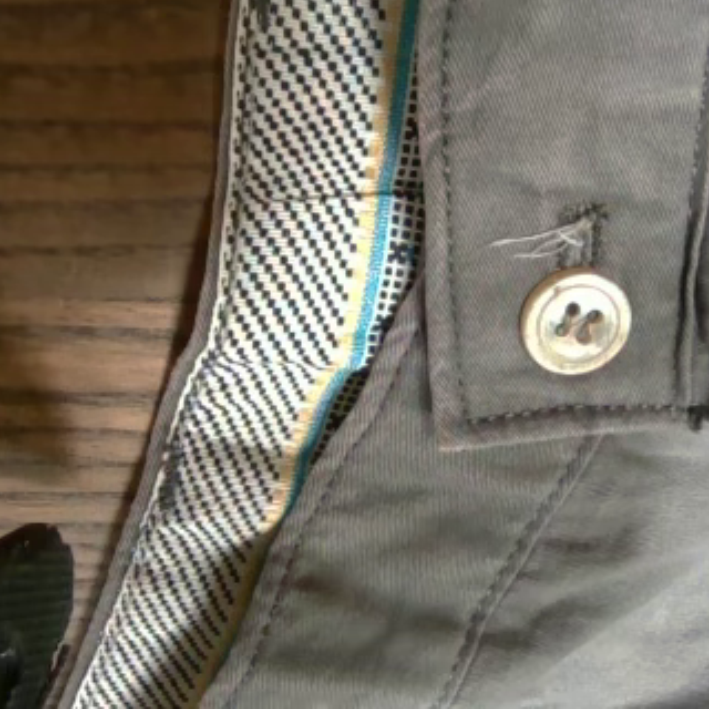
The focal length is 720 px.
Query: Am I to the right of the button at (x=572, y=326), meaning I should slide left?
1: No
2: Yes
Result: 1
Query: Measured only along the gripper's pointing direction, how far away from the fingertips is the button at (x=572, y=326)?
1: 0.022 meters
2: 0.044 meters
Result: 1
